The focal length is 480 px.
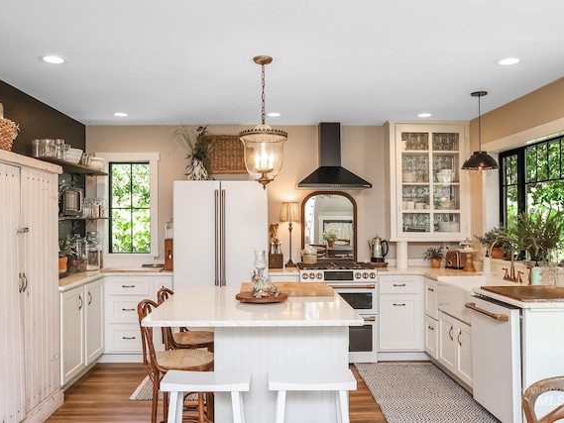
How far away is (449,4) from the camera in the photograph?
2.47m

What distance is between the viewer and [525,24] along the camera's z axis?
2.74 metres

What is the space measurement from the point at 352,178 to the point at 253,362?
114 inches

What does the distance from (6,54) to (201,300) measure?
2.06m

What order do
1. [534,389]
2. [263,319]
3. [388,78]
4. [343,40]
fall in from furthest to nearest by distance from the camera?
[388,78] → [343,40] → [263,319] → [534,389]

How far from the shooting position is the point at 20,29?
8.87ft

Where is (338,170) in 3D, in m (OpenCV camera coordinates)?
(0.62, -0.45, 5.32)

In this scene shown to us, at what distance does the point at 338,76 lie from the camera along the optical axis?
3.70m

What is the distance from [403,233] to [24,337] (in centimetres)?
377

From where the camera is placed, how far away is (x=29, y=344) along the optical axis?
3186mm

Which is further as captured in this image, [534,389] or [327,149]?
[327,149]

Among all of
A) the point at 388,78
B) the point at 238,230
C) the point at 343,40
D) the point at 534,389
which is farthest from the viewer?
the point at 238,230

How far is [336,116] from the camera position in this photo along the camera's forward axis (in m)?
5.10

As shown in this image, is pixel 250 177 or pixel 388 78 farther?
pixel 250 177

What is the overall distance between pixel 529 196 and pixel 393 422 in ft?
8.22

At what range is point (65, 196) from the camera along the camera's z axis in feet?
14.7

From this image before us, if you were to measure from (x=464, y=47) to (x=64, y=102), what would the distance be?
3.40 metres

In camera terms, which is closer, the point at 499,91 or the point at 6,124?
the point at 6,124

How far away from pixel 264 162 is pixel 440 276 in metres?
2.46

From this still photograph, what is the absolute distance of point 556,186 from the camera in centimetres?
411

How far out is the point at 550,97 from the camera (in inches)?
153

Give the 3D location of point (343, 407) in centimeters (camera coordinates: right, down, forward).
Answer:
(31, 98, 240)

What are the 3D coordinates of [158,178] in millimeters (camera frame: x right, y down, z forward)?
(-1418, -374, 5463)
